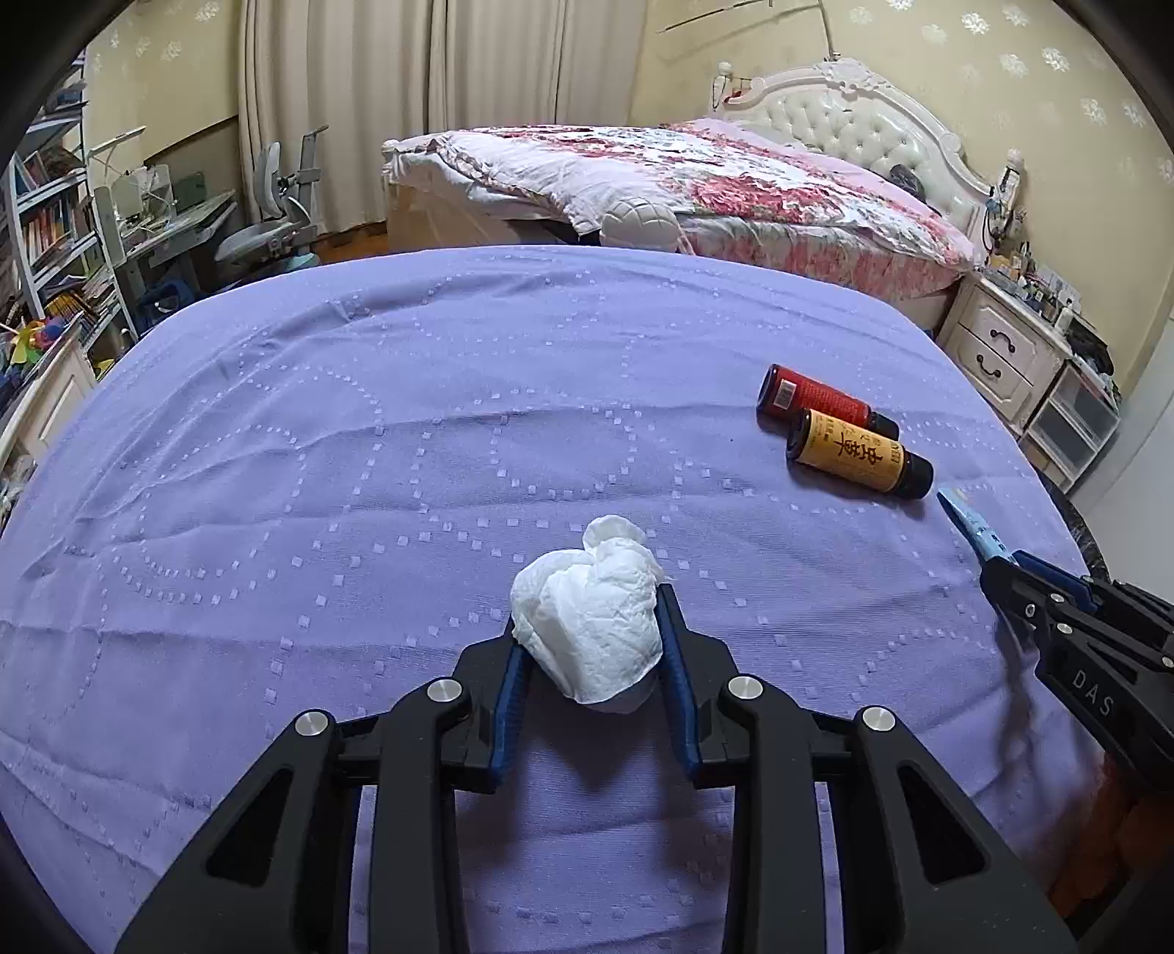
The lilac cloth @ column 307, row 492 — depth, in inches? 5.9
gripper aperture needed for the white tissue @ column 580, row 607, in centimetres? 3.1
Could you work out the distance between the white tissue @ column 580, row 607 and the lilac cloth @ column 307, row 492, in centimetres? 12.5
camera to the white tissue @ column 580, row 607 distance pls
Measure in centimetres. 9.1
